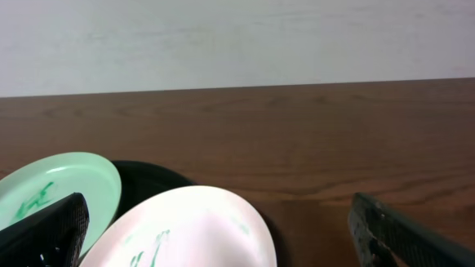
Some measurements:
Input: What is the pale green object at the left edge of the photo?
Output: a plate
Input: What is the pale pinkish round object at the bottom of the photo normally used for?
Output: serving food
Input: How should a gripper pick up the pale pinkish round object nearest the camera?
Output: Pinch it gently by the rim and lift it slowly without knocking the things beside it.
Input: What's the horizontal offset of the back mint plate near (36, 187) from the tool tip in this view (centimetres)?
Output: 24.4 to the left
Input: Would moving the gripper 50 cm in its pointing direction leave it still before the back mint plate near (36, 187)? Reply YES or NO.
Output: NO
